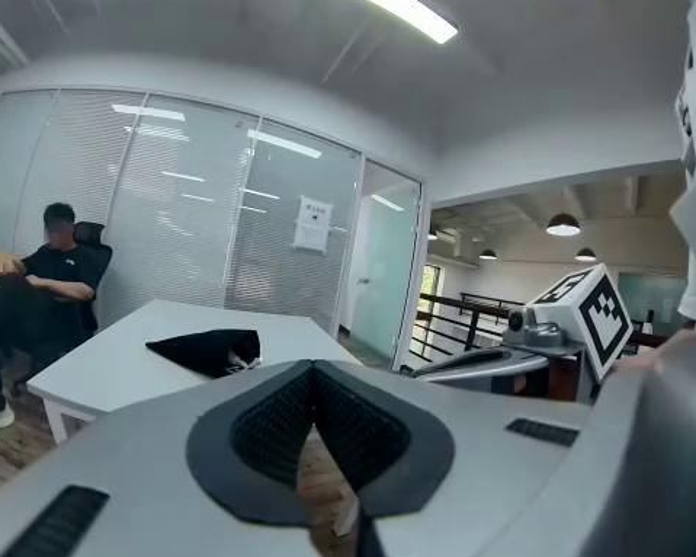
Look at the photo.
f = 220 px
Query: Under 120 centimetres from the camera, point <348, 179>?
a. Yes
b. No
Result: b.
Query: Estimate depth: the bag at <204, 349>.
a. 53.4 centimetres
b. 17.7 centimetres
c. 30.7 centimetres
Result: a.
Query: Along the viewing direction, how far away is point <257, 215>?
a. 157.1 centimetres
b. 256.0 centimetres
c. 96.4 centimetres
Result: a.
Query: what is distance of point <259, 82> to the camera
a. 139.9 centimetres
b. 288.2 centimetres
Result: a.
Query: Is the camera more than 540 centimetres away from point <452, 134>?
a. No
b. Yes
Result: a.
